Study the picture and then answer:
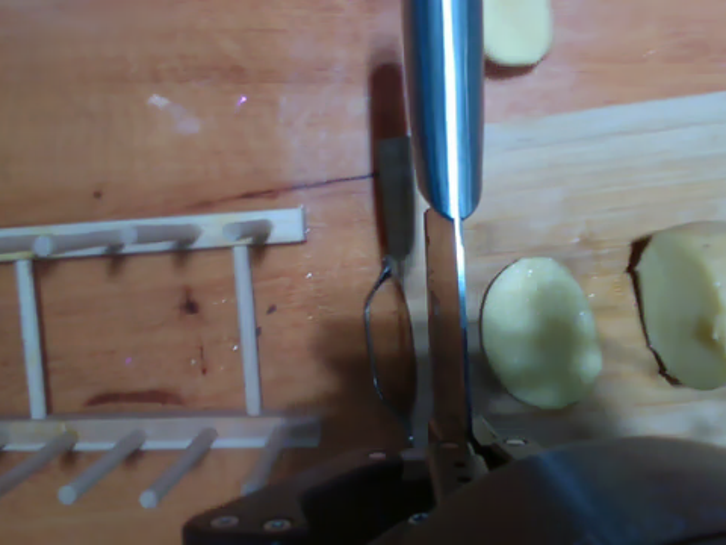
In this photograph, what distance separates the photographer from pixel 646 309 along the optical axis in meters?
0.369

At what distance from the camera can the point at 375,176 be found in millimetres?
407

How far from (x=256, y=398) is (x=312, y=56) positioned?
20.5 centimetres

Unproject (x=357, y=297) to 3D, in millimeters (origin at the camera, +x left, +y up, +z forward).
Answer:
(3, -15, 410)

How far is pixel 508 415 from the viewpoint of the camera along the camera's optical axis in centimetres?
39.6

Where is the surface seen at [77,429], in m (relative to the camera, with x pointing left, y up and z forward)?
(0.173, -0.095, 0.410)

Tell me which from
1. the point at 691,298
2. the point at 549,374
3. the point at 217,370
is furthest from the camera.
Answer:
the point at 217,370

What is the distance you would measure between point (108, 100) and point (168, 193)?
6.6 centimetres

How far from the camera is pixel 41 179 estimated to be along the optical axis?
16.26 inches

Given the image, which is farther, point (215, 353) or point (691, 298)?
point (215, 353)

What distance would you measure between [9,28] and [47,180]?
0.308 ft

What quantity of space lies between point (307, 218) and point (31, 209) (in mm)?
171

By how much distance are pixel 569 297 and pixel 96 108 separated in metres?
0.300

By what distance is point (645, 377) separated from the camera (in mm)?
391

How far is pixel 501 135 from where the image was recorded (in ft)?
1.263

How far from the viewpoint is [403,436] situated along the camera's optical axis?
0.415m

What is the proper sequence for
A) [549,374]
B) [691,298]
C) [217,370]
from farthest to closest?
[217,370] > [549,374] > [691,298]

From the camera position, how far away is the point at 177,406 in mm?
420

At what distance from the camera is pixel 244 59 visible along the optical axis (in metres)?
0.405

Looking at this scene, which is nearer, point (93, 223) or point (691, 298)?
point (691, 298)

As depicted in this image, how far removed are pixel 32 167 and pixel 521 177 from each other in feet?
0.956

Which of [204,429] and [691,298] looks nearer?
[691,298]

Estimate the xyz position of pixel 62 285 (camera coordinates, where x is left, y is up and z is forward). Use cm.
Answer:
(18.5, -0.8, 41.8)
